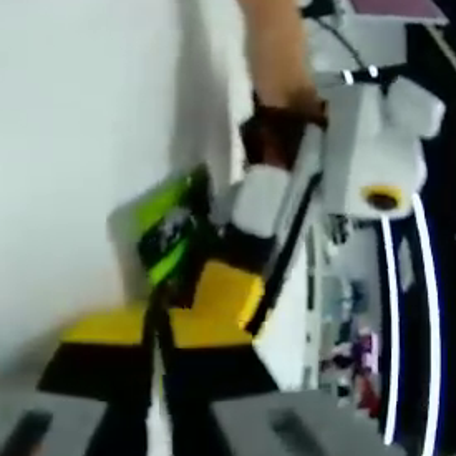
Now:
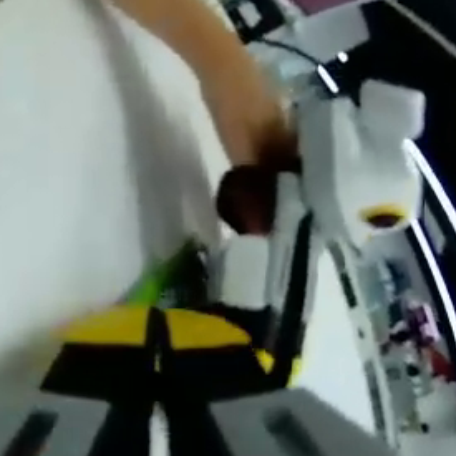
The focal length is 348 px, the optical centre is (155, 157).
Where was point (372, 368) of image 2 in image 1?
[308, 377]
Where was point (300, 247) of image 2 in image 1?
[305, 201]
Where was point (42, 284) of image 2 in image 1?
[77, 145]
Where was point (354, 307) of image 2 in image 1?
[310, 310]
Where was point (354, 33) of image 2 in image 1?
[392, 51]
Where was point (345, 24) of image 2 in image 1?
[387, 38]
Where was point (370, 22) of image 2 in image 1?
[410, 47]
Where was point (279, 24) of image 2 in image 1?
[328, 12]
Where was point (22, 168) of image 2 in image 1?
[85, 34]
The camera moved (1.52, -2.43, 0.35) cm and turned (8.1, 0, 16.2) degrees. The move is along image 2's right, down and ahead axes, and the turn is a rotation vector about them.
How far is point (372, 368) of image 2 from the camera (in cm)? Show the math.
Same point in image 1: (308, 377)
Lens distortion: too large to triangulate
Depth by eye: about 175.7 cm
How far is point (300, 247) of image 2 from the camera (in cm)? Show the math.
Same point in image 1: (305, 201)
Lens distortion: too large to triangulate
Depth by eye: about 18.7 cm
